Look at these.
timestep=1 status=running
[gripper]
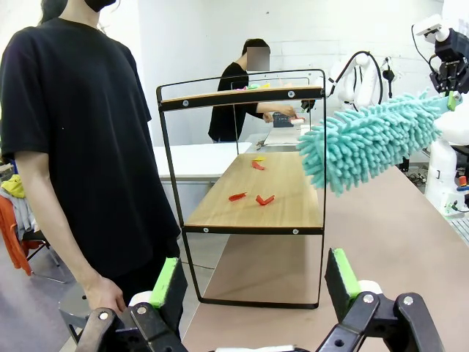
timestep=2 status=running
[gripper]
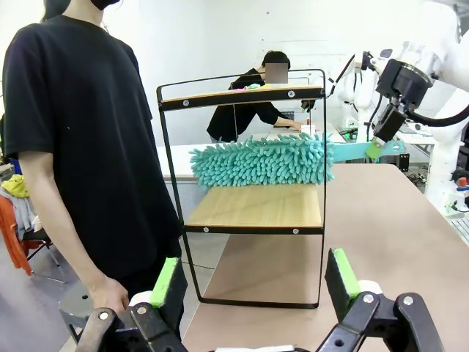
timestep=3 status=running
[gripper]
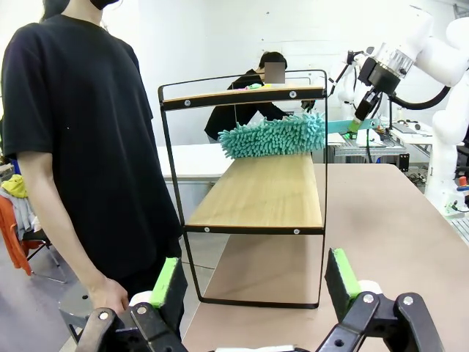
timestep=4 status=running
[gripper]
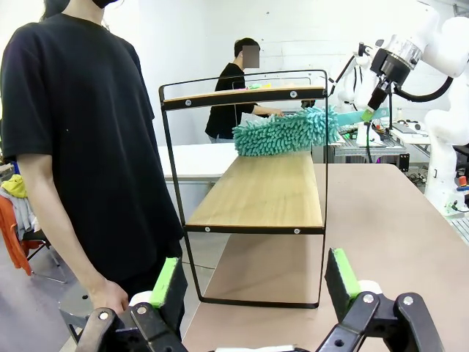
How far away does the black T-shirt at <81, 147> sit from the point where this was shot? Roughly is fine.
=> ~43 centimeters.
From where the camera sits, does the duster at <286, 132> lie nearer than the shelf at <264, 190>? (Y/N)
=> N.
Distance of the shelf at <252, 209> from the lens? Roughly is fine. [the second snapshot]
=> ~41 centimeters.
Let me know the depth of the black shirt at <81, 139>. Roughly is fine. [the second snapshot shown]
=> ~43 centimeters.
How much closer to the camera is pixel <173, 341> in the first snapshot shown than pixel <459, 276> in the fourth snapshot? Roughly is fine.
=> 30 centimeters.
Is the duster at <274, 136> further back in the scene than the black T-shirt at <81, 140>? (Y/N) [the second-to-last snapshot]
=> Y.
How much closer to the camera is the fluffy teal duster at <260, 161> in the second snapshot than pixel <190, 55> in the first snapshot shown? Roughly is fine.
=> 215 centimeters.
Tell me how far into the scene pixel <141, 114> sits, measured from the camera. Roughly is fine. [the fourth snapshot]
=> ~60 centimeters.
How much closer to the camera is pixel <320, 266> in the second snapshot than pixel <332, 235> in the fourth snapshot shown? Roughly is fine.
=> 14 centimeters.
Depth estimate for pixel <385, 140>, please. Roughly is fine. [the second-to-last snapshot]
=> ~189 centimeters.
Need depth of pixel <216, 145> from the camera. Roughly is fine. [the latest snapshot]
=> ~168 centimeters.
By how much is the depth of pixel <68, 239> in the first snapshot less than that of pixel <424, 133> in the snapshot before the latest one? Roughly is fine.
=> 148 centimeters.
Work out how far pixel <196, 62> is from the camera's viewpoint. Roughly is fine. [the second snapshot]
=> ~276 centimeters.
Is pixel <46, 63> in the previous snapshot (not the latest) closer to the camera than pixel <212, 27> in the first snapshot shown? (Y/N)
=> Y.
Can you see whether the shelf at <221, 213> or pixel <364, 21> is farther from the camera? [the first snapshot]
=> Pixel <364, 21>.
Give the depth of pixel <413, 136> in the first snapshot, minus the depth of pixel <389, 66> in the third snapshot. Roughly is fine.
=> -12 centimeters.
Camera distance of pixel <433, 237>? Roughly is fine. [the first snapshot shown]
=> ~52 centimeters.
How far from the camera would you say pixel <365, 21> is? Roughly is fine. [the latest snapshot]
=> ~271 centimeters.
